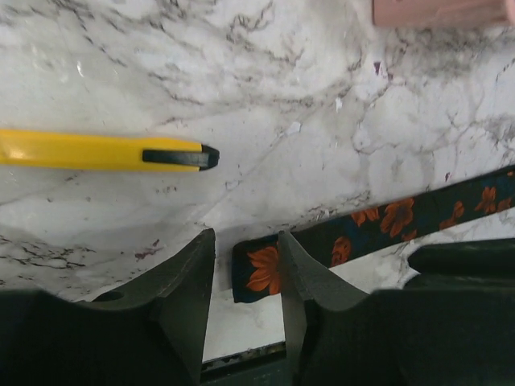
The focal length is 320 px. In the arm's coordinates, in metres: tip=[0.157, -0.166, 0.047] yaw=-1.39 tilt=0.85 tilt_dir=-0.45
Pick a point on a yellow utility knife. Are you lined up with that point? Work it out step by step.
Yellow utility knife: at (24, 148)
Where the gripper would land, going straight down: (211, 217)
Offset right in the image ≈ -0.081 m
Offset up in the image ≈ 0.043 m
Image right, in the arm's axes = (cos(yaw), sin(yaw)) = (cos(-1.39), sin(-1.39)) = (0.180, -0.984)
Image up, in the arm's axes = (-sin(yaw), cos(yaw)) = (0.984, 0.180)
Move = offset right × image right + offset up × image up = -0.081 × (0.180, -0.984) + 0.043 × (0.984, 0.180) = (0.028, 0.087) m
Target = tip + move = (0.157, -0.166) + (0.028, 0.087) = (0.185, -0.079) m
Length of the move = √(0.028² + 0.087²) = 0.091 m
Lined up (within 0.02 m)? 0.091 ≥ 0.02, so no
